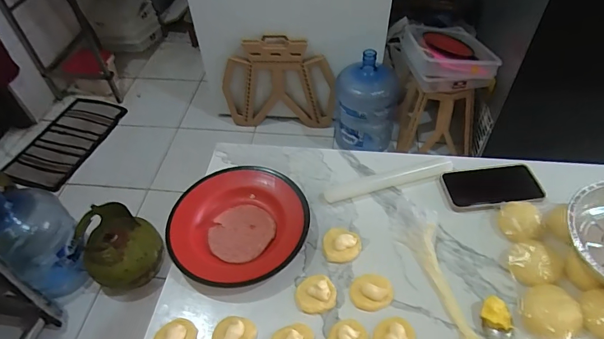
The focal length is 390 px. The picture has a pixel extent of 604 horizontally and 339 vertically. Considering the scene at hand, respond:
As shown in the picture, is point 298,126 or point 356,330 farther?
point 298,126

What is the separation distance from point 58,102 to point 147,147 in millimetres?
771

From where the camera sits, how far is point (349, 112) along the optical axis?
1.68 metres

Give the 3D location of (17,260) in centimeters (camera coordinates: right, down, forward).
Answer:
(-100.5, 32.1, 137.7)

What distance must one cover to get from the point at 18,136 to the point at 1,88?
260 millimetres

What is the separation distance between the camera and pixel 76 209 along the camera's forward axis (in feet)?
5.79

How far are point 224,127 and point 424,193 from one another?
1669mm

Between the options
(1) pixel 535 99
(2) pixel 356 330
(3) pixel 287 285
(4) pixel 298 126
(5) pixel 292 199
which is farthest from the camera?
(4) pixel 298 126

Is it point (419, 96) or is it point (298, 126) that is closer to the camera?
point (419, 96)

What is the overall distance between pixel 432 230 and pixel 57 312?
1.34 m

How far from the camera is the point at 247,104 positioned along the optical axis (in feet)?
6.32

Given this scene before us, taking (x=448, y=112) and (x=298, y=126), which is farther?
(x=298, y=126)

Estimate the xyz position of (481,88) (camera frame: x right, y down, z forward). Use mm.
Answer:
(735, -335, 1602)

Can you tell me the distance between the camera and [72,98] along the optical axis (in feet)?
7.42

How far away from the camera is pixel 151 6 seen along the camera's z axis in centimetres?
249.7

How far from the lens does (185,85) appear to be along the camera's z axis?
89.00 inches

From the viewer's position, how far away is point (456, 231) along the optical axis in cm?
59.9

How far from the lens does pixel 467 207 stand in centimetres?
61.8

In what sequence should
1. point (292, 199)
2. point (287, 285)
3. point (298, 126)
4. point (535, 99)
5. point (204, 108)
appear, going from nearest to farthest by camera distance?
point (287, 285)
point (292, 199)
point (535, 99)
point (298, 126)
point (204, 108)

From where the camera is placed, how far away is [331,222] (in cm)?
61.9

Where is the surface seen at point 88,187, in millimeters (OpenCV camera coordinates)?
(-1000, 85, 1831)

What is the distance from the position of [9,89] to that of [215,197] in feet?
6.68

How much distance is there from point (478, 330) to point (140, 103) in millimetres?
2114
